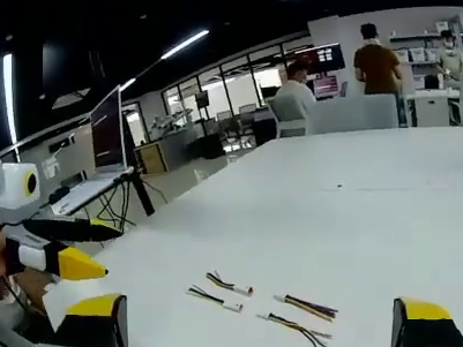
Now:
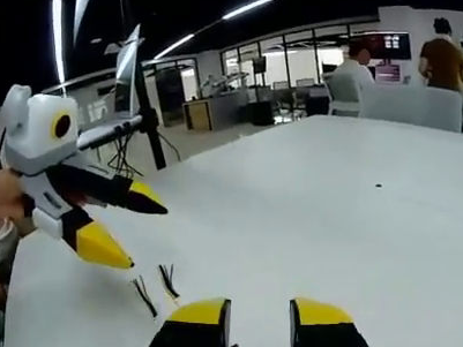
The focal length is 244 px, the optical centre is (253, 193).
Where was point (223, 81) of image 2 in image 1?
[170, 121]
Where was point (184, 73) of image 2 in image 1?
[129, 118]
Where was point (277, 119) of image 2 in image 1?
[227, 148]
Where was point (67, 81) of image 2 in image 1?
[19, 141]
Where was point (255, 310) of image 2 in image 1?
[289, 276]
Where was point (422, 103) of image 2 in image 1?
[361, 110]
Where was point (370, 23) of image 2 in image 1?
[301, 39]
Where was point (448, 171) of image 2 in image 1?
[391, 161]
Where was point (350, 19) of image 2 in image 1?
[282, 38]
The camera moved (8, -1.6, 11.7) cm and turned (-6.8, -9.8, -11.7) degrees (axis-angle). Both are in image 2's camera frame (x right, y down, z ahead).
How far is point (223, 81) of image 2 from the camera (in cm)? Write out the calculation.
Match in image 1: (170, 121)
Lens distortion: too large to triangulate
Depth ≈ 501.9 cm
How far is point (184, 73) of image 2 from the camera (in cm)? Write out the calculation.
Match in image 1: (129, 118)
Lens distortion: too large to triangulate
Depth ≈ 533.8 cm
